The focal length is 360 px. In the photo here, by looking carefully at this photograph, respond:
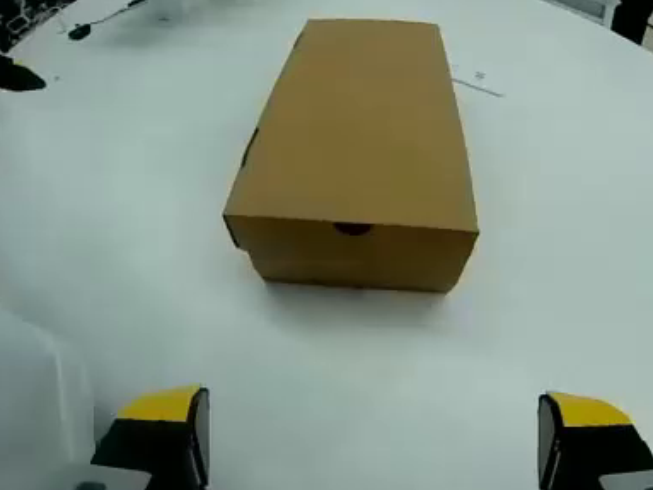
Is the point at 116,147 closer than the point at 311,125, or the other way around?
the point at 311,125

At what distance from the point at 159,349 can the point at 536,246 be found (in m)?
0.343

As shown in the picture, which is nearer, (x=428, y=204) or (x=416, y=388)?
(x=428, y=204)

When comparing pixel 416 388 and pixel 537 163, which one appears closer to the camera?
pixel 416 388

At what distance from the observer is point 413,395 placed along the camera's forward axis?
0.237m

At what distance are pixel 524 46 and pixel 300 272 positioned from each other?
0.571 meters

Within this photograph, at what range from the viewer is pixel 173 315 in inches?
11.08

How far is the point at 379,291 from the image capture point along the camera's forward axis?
0.282m

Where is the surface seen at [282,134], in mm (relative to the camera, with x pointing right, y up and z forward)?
(-33, 79, 249)

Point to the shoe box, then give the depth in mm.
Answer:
(362, 152), 234 mm

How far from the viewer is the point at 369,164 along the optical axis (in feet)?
0.748

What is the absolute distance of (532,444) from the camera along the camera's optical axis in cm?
20.4

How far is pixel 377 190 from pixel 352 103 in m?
0.092

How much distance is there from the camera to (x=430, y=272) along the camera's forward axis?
0.239 meters

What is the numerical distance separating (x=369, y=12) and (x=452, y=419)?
65.6 centimetres

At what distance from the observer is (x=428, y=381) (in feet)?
0.790

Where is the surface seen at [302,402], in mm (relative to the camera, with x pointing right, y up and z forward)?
(-19, -113, 241)

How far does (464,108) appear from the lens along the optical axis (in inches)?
15.71
